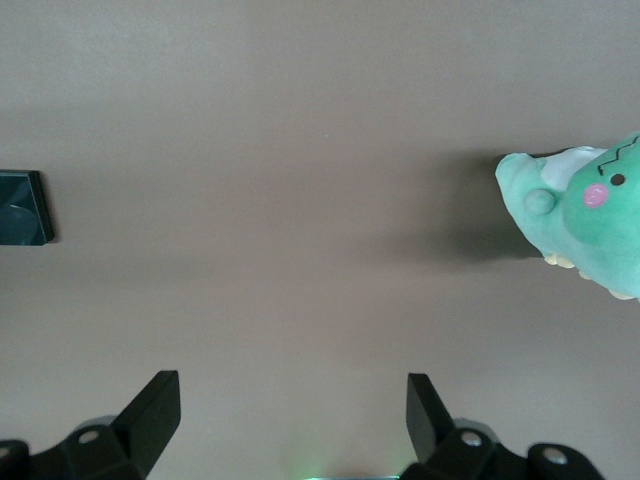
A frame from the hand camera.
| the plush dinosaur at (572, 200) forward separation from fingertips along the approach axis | 0.14 meters. |
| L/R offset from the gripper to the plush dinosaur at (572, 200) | 0.21 meters to the right. |
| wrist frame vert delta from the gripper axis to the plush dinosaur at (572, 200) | 0.08 meters up. |
